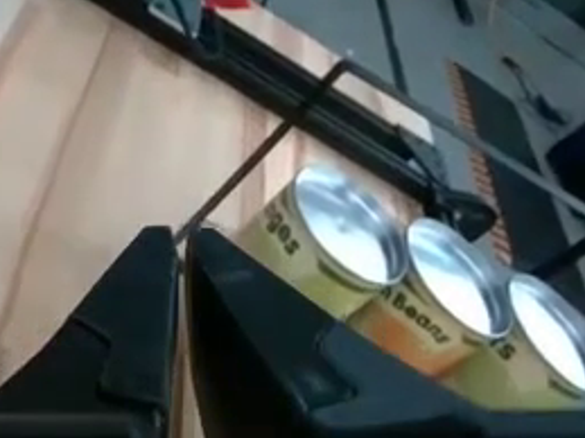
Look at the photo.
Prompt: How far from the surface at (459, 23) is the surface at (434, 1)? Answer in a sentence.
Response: I'd say 0.19 metres.

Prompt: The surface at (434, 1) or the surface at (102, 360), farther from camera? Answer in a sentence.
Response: I'd go with the surface at (434, 1).

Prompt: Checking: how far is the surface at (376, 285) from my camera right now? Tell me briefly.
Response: 0.35 metres.

